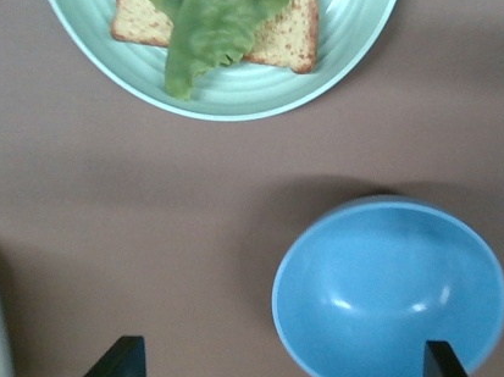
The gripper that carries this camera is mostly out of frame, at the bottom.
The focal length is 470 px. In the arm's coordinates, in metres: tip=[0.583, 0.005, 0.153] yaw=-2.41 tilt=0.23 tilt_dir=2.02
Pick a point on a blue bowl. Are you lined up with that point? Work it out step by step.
Blue bowl: at (391, 294)
Spot straight below the gripper: (310, 230)
Offset right in the picture ≈ 0.052 m
Offset up in the picture ≈ -0.062 m
Picture right, in the arm's axes = (cos(yaw), sin(yaw)) = (cos(-2.41), sin(-2.41)) = (-0.744, -0.668)
Picture up, in the arm's axes = (-sin(yaw), cos(yaw)) = (0.668, -0.744)
Move = offset right × picture right + offset up × picture up = 0.052 × (-0.744, -0.668) + (-0.062) × (0.668, -0.744) = (-0.080, 0.011) m
Target = tip + move = (0.583, 0.005) + (-0.080, 0.011) = (0.503, 0.016) m
Length of the move = √((-0.080)² + 0.011²) = 0.081 m
Lined up (within 0.02 m)? 0.081 ≥ 0.02, so no
